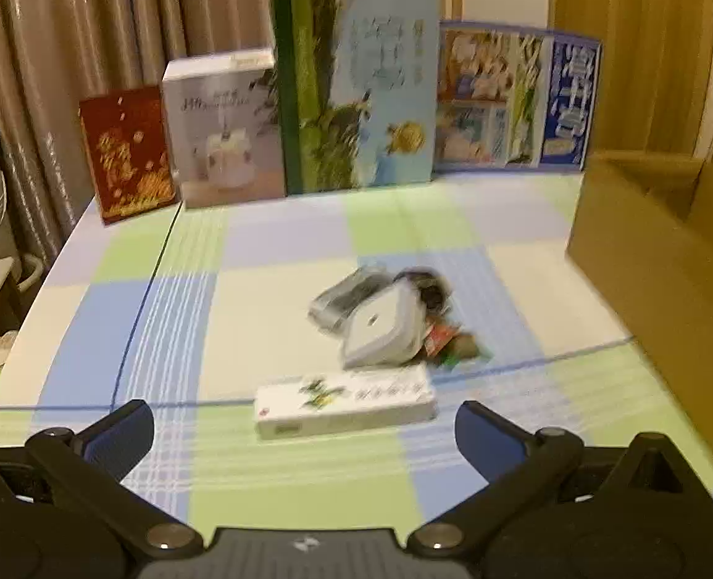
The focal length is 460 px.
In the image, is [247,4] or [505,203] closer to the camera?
[505,203]

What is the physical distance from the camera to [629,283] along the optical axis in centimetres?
38.9

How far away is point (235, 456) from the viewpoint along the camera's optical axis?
298 millimetres

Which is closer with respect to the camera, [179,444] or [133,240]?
[179,444]

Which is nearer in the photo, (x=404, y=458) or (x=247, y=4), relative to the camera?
(x=404, y=458)

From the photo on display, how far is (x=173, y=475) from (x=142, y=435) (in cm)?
19.9

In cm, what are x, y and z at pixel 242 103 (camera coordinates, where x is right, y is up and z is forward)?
(-12.9, 21.9, 50.0)

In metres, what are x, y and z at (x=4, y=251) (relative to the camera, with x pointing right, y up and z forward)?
(-1.126, 0.129, 1.169)

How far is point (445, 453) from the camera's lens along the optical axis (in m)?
0.306

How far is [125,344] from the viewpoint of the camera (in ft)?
1.238

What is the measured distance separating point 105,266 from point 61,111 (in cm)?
111.9

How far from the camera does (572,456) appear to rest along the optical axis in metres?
0.084

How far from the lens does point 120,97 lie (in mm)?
461

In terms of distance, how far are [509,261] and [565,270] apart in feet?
0.221

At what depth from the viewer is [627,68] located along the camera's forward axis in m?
0.698

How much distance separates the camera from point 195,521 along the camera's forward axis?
10.04 inches

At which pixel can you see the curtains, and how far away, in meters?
[71,25], 1.055 meters

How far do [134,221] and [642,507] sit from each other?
60.5 centimetres
